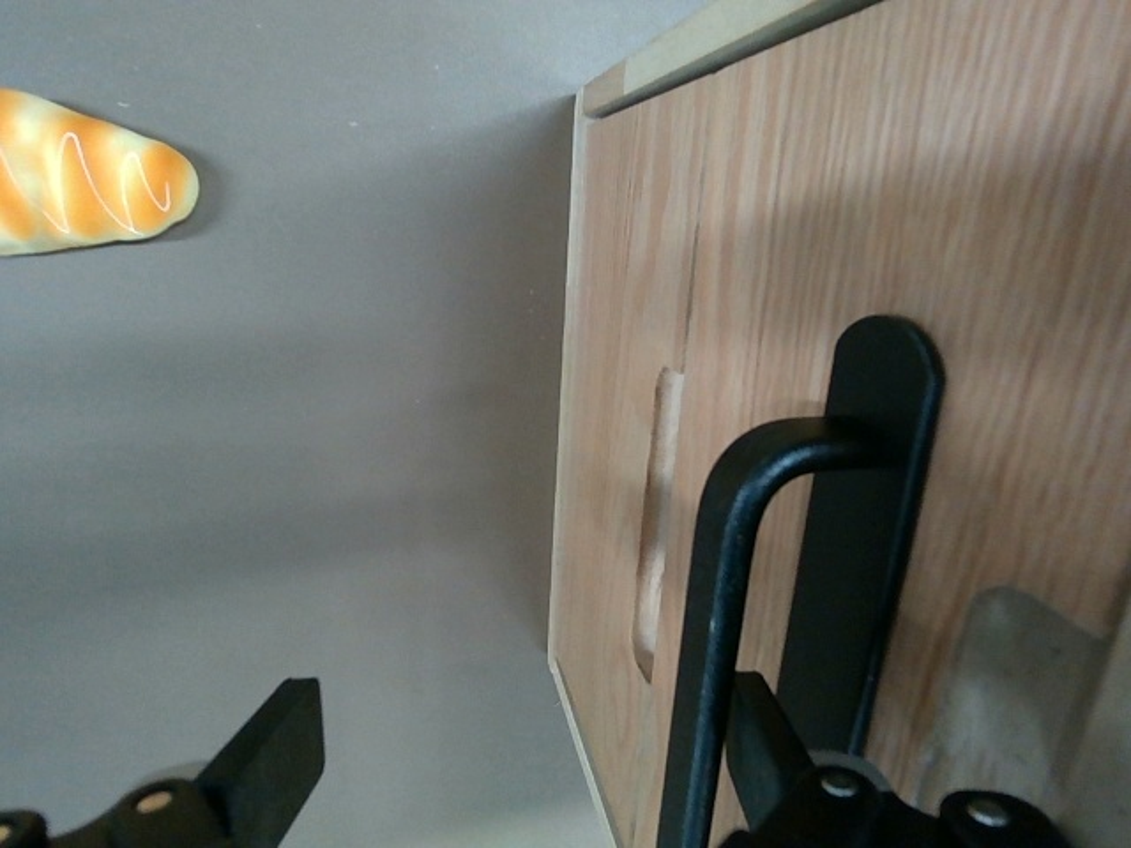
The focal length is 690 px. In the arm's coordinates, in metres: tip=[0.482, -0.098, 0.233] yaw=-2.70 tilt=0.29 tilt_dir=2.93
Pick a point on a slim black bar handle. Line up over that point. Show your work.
Slim black bar handle: pixel (714, 620)
Spot straight below the gripper: (448, 394)
Gap right in the image ≈ 0.034 m
Gap up in the image ≈ 0.025 m (measured in the arm's xy plane; from this camera angle, the point appears below the landing spot)
Image right, in the arm's axes = (cos(yaw), sin(yaw)) = (cos(-2.70), sin(-2.70)) = (-0.904, -0.427)
Image up, in the arm's axes = (-sin(yaw), cos(yaw)) = (0.427, -0.904)
Move = gap right × image right + gap up × image up = 0.034 × (-0.904, -0.427) + 0.025 × (0.427, -0.904) = (-0.020, -0.037) m
Goal = tip + move = (0.482, -0.098) + (-0.020, -0.037) = (0.462, -0.135) m
Distance to move = √((-0.020)² + (-0.037)²) = 0.042 m
Lined up before moving (within 0.02 m)? 0.042 ≥ 0.02, so no
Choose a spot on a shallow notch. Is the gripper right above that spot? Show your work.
Shallow notch: pixel (658, 513)
Spot straight below the gripper: (448, 394)
Gap right in the image ≈ 0.065 m
Gap up in the image ≈ -0.008 m
Image right, in the arm's axes = (cos(yaw), sin(yaw)) = (cos(-2.70), sin(-2.70)) = (-0.904, -0.427)
Image up, in the arm's axes = (-sin(yaw), cos(yaw)) = (0.427, -0.904)
Move = gap right × image right + gap up × image up = 0.065 × (-0.904, -0.427) + (-0.008) × (0.427, -0.904) = (-0.062, -0.021) m
Goal = tip + move = (0.482, -0.098) + (-0.062, -0.021) = (0.420, -0.119) m
Distance to move = √((-0.062)² + (-0.021)²) = 0.065 m
Lined up (within 0.02 m)? 0.065 ≥ 0.02, so no
